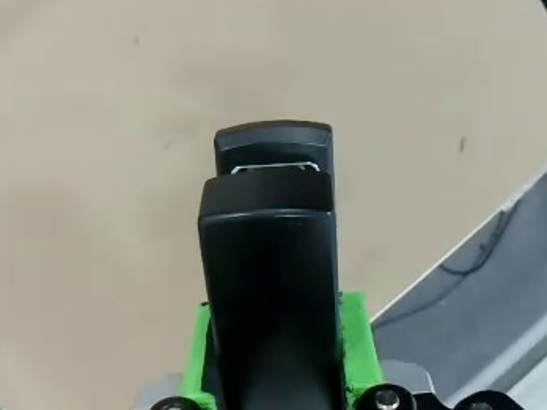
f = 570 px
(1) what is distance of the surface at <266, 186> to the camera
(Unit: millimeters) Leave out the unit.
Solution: 115
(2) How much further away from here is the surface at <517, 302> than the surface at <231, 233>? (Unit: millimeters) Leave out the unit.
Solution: 1457
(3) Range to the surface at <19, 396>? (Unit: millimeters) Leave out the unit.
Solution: 441
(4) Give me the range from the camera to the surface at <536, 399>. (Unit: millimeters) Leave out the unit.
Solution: 1458
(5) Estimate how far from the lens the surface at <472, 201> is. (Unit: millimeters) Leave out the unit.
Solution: 479
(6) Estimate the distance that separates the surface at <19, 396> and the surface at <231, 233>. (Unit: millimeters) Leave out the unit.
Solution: 423
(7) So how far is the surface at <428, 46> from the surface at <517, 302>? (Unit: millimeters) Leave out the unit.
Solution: 1339
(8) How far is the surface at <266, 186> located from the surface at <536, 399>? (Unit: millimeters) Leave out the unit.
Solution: 1640
